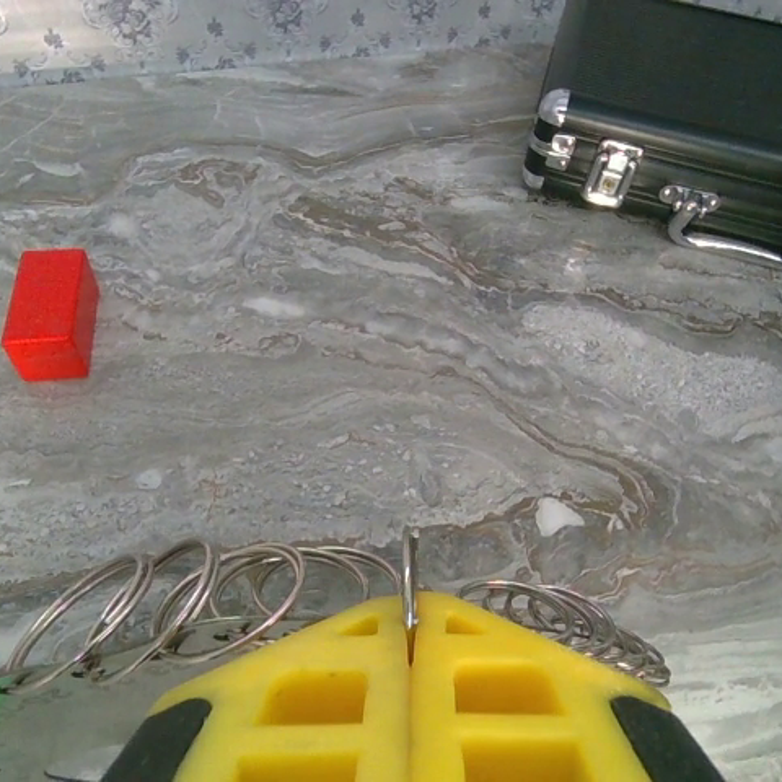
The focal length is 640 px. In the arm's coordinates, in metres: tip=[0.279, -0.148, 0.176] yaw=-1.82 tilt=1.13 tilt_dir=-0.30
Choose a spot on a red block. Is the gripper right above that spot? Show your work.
Red block: at (49, 315)
Where the gripper would land: below the picture
Error right in the picture ≈ -0.148 m
Error up in the picture ≈ 0.176 m
Picture right, in the arm's axes = (cos(yaw), sin(yaw)) = (cos(-1.82), sin(-1.82)) = (-0.247, -0.969)
Picture up, in the arm's axes = (-sin(yaw), cos(yaw)) = (0.969, -0.247)
Move = error right × picture right + error up × picture up = -0.148 × (-0.247, -0.969) + 0.176 × (0.969, -0.247) = (0.207, 0.100) m
Target = tip + move = (0.279, -0.148) + (0.207, 0.100) = (0.486, -0.048) m
Distance to move = √(0.207² + 0.100²) = 0.230 m
Lined up (within 0.02 m)? 0.230 ≥ 0.02, so no
